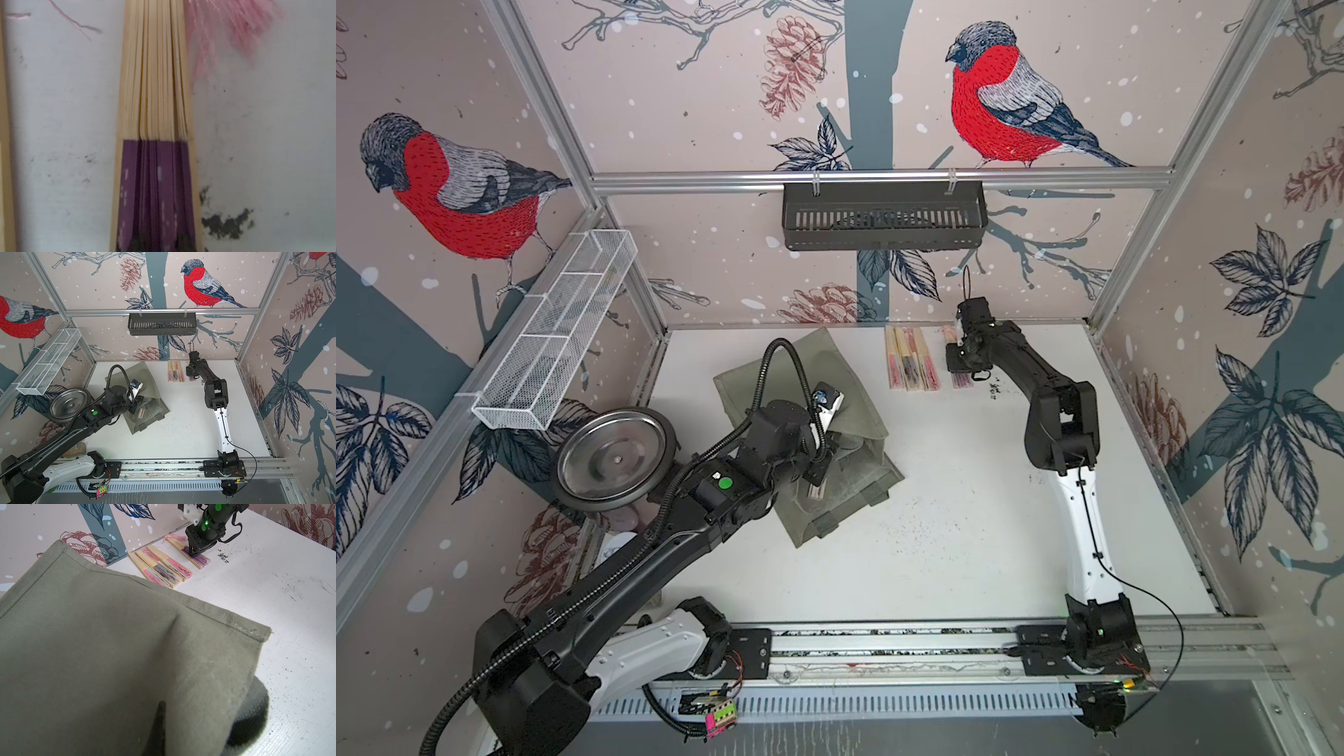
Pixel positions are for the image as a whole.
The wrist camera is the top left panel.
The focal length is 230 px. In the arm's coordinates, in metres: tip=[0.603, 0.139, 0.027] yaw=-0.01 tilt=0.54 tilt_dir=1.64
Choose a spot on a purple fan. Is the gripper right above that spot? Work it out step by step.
Purple fan: pixel (153, 189)
Where the gripper would land: (161, 247)
Offset right in the image: about -0.003 m
Offset up in the image: about 0.023 m
Image right, in the arm's axes = (cos(yaw), sin(yaw)) = (cos(-0.01), sin(-0.01)) = (1.000, -0.010)
Image up, in the arm's axes = (-sin(yaw), cos(yaw)) = (0.010, 1.000)
Move = offset right * image right + offset up * image up = -0.003 * (1.000, -0.010) + 0.023 * (0.010, 1.000) = (-0.003, 0.023) m
New position = tip + move = (0.603, 0.139) + (-0.003, 0.023) = (0.600, 0.162) m
Distance to move = sqrt((-0.003)^2 + 0.023^2) = 0.023 m
Lined up (within 0.02 m)? 0.023 >= 0.02, so no
